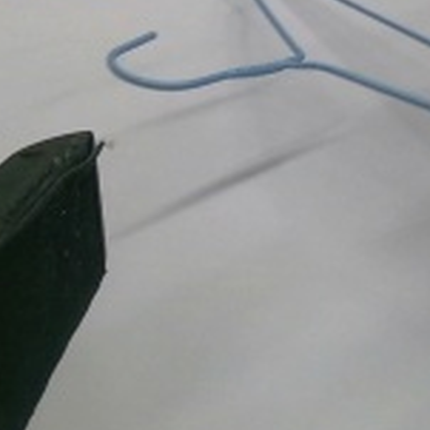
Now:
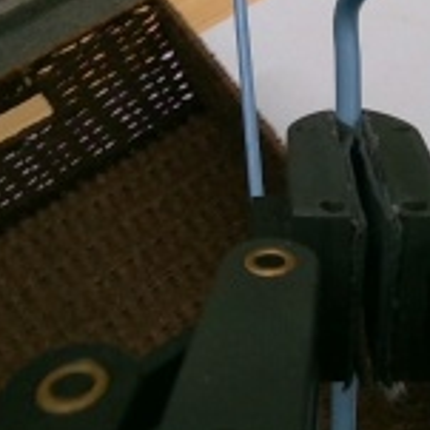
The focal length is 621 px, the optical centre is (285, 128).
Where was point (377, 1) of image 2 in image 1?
[95, 34]
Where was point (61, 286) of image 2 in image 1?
out of view
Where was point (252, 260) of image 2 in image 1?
on the gripper
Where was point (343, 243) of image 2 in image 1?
on the gripper
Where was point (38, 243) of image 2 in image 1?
out of view
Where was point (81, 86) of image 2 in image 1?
out of view
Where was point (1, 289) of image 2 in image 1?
out of view
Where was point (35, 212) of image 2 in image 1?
out of view
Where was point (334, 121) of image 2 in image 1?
on the gripper
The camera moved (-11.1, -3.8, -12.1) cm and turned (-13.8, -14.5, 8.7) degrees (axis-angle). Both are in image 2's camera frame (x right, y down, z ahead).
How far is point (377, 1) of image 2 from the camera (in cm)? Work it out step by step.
Same point in image 1: (95, 34)
Lens distortion: small
Without the rotation = (95, 34) rotated by (13.8, 14.5, -8.7) degrees = (228, -100)
Disparity in x = 228 − 377 = -149 px
Pixels from centre = 228 − 285 = -57 px
Depth = (focal length × move right − pixels from centre × move ahead) / disparity = (621 × (-11.1) − (-57) × (-12.1)) / (-149) = (-6893.1 − 689.7) / (-149) = -7582.8 / (-149) = 50.9 cm
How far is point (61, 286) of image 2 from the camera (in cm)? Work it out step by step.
Same point in image 1: out of view, so can't triangulate
Depth by eye ≈ 40.6 cm
